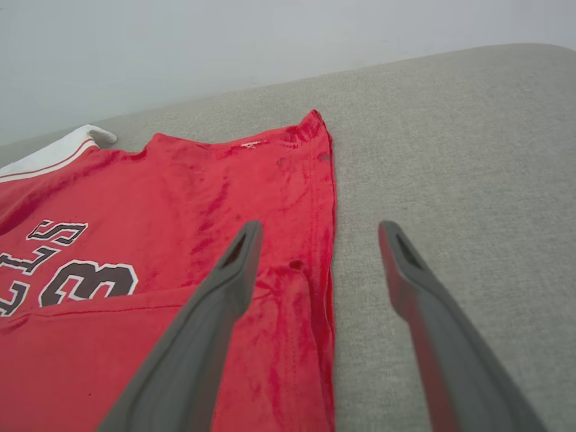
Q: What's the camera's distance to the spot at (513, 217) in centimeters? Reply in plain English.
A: The camera is 17.5 cm from the spot at (513, 217).
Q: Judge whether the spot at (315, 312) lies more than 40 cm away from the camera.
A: no
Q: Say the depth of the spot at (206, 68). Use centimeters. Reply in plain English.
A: That's 54.8 cm.
